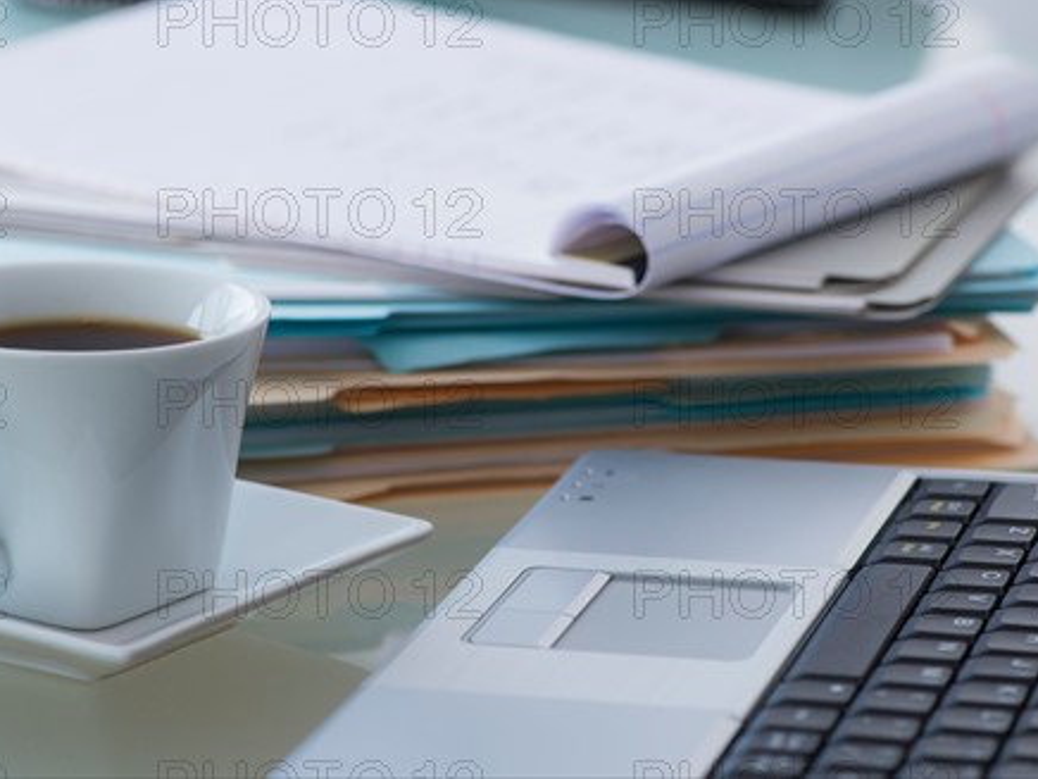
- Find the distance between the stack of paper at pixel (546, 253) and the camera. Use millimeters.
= 897
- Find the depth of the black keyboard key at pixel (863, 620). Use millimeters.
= 733
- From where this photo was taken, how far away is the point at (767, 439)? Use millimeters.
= 888
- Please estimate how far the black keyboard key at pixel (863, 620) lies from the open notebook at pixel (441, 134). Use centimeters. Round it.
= 33
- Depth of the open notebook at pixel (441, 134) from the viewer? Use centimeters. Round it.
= 103
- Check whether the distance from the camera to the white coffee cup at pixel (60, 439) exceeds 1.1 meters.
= Nope
